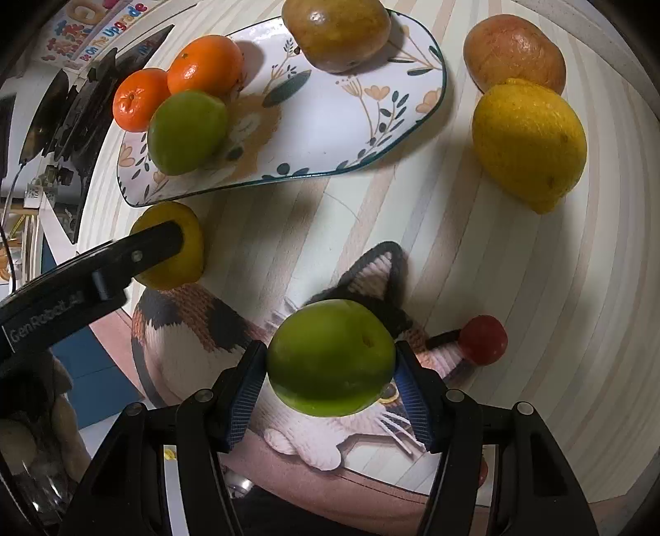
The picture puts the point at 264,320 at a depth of 0.154 meters.
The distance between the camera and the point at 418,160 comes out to 0.125 meters.
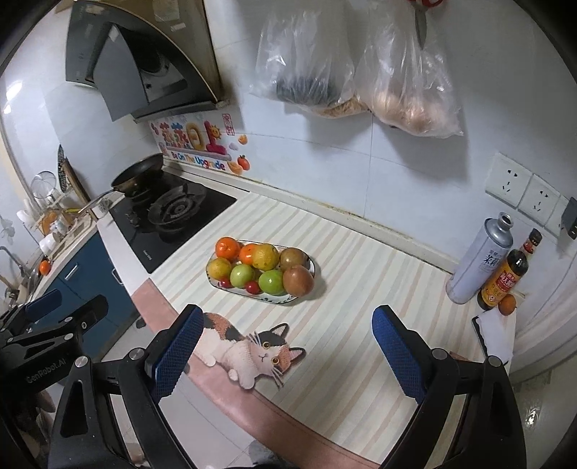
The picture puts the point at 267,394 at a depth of 0.355 meters.
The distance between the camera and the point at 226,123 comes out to 0.639 meters.
